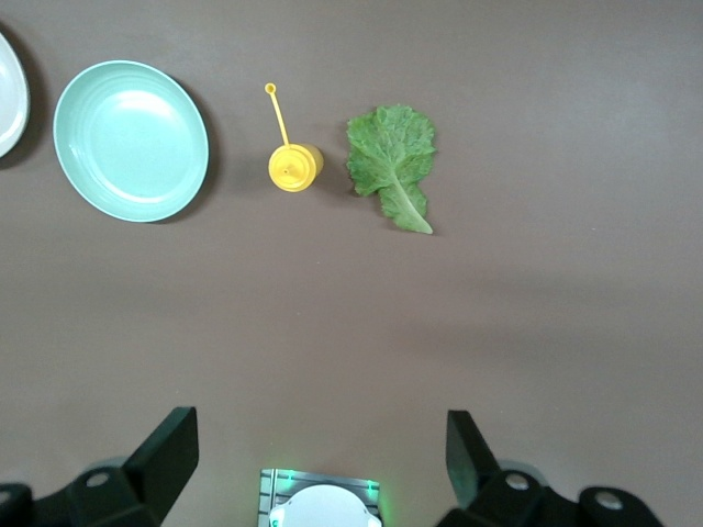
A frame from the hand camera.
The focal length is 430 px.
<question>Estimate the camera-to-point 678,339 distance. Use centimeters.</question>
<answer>61.1 cm</answer>
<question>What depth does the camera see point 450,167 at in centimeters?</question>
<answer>56.0 cm</answer>
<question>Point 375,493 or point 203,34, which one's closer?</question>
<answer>point 203,34</answer>
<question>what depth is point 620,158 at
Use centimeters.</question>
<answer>54.8 cm</answer>
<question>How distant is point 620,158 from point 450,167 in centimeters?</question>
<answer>21.9 cm</answer>
